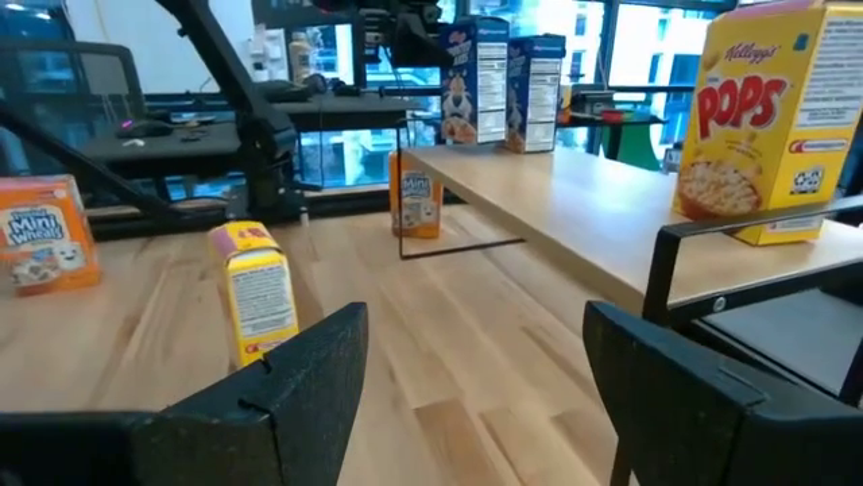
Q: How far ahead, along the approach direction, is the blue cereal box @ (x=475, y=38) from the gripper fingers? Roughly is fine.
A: around 39 centimetres
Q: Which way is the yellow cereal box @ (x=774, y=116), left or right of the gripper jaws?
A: right
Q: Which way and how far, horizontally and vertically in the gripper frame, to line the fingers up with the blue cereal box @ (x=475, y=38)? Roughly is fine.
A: right 2 centimetres; up 9 centimetres
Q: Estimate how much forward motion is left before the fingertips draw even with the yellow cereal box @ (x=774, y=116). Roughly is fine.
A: around 14 centimetres
